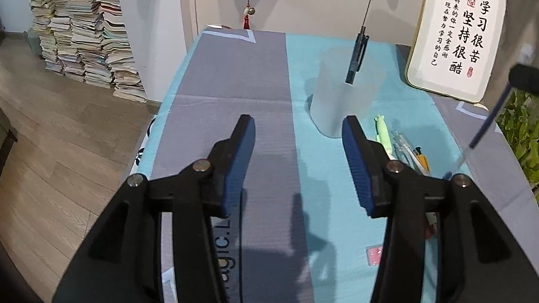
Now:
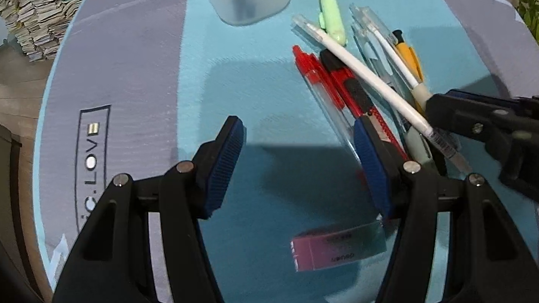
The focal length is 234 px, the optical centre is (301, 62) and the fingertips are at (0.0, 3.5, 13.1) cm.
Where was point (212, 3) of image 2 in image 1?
[313, 120]
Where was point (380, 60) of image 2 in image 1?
[409, 165]
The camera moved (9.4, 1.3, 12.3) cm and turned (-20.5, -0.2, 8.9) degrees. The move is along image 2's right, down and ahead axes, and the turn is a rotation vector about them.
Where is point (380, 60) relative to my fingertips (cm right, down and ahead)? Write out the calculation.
Match in image 1: (409, 165)
Lens distortion: too large to triangulate
Estimated depth ≈ 15.3 cm
Right of the camera ≈ 5.4 cm
Down from the camera ≈ -0.1 cm
From the fingertips = (right, down, depth) − fingertips = (5.4, -0.1, 15.3) − (0.0, 3.5, 13.1) = (5.4, -3.6, 2.2) cm
If I closed now, would that point be between the fingertips? no
